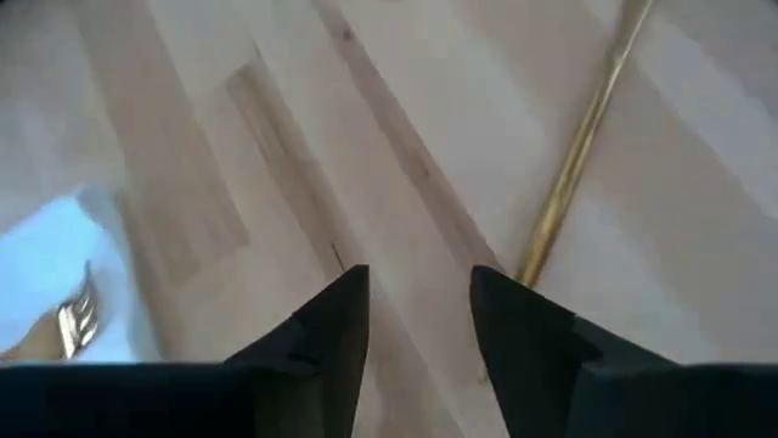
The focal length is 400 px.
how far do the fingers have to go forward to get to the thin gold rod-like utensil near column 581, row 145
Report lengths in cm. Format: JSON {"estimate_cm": 5.5}
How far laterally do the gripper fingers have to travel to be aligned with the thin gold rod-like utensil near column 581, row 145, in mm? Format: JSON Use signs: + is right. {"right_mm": 62}
